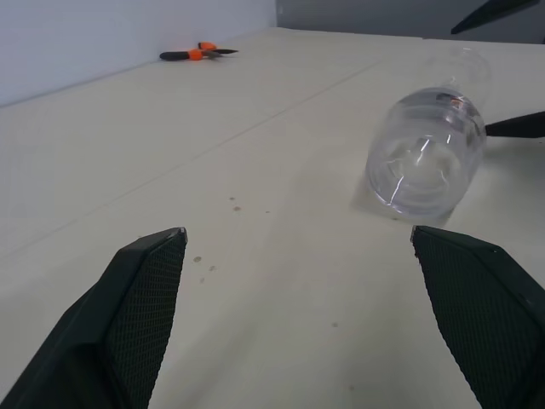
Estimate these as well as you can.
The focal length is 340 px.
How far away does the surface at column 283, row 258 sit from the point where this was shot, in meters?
0.214 m

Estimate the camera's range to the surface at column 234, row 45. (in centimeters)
72.4 cm

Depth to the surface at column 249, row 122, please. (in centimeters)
39.0 cm

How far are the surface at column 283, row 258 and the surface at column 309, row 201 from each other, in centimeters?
6.2 cm

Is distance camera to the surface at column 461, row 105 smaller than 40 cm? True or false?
true

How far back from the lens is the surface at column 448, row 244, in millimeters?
85 mm

